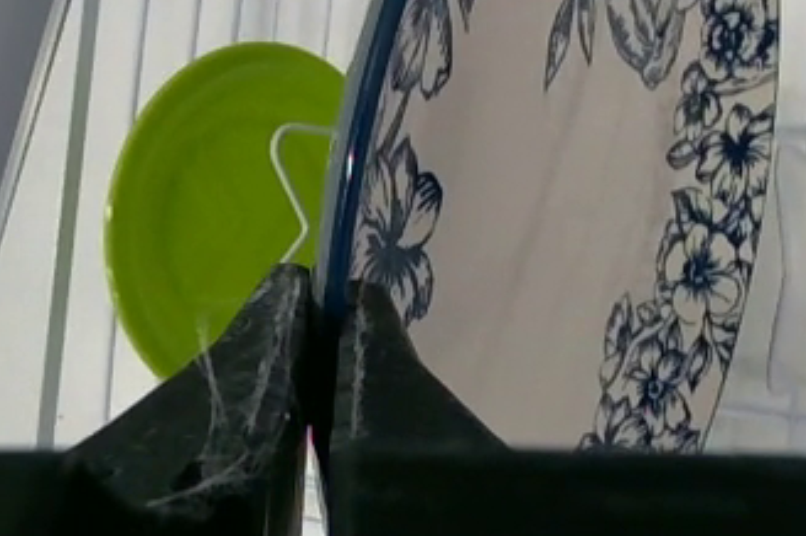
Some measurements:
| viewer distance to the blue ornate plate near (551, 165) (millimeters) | 198 |
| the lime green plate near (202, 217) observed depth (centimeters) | 37 |
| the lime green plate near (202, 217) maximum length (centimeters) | 13 |
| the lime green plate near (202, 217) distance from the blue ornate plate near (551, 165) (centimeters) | 20 |
